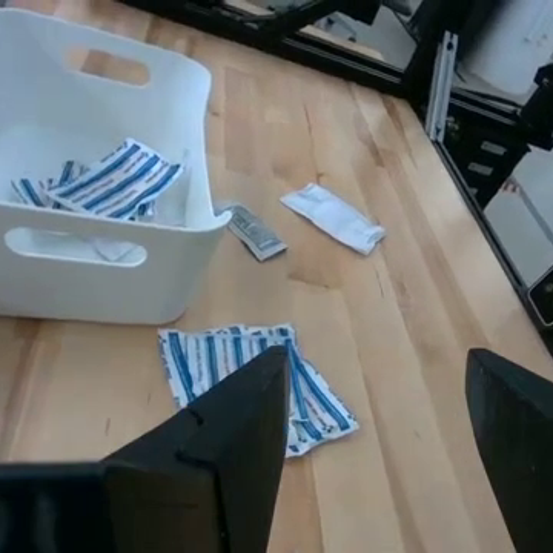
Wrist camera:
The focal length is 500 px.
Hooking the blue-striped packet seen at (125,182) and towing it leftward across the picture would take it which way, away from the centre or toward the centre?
Away from the centre
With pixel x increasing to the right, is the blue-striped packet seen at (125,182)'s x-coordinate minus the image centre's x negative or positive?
Negative
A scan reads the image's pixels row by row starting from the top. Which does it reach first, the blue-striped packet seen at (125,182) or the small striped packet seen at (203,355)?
The blue-striped packet
